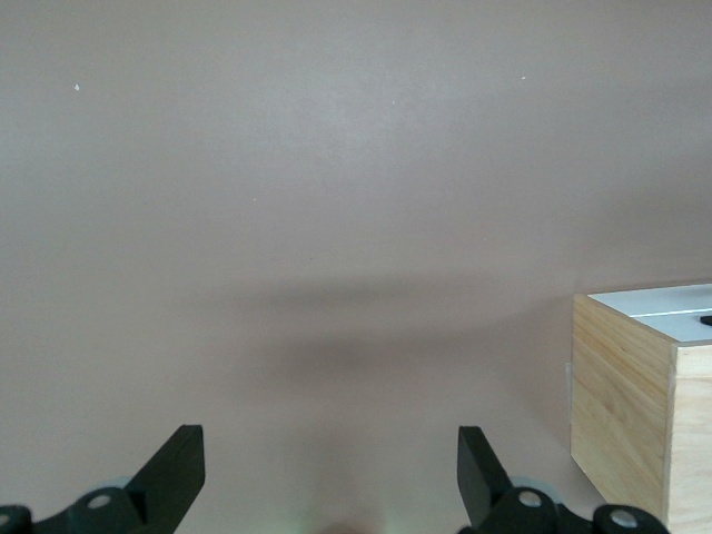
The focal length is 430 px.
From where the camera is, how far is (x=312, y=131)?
549 millimetres

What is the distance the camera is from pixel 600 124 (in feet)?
1.800

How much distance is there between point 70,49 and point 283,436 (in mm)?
585

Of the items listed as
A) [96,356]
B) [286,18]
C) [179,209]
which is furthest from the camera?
[96,356]

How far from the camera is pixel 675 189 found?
1.860 feet

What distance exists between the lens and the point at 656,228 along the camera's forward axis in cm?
57.8

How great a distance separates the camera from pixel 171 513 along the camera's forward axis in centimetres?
13.3

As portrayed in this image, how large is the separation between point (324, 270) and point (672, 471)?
0.442 m

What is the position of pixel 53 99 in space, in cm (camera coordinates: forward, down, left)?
(54.0, -21.8, 38.6)

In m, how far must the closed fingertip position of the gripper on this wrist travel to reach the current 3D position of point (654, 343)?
0.411

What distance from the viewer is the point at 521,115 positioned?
0.546 m

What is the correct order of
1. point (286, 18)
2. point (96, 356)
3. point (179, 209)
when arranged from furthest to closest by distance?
point (96, 356), point (179, 209), point (286, 18)

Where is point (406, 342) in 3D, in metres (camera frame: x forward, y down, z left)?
(0.610, 0.099, -0.066)

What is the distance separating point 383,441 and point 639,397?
0.342 m

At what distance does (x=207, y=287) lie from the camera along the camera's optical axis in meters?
0.592

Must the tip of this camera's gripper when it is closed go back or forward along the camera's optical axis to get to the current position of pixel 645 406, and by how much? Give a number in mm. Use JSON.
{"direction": "forward", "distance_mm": 292}

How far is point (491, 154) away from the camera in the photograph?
1.822ft

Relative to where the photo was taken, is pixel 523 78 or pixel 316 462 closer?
pixel 523 78

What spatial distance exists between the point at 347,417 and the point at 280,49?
1.661 feet

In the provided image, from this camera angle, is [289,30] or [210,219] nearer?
[289,30]

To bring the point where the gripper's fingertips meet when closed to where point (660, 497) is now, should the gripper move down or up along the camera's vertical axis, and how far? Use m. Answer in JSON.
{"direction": "down", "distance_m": 0.172}

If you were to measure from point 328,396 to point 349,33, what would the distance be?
0.485 meters

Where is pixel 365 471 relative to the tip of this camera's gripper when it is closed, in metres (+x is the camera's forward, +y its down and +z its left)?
(0.488, 0.241, -0.019)

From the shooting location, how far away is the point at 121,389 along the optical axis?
62.4cm

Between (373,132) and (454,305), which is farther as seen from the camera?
(454,305)

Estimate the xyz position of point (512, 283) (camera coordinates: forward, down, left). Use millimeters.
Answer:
(592, 16, -210)

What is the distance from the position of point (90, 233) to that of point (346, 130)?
369 millimetres
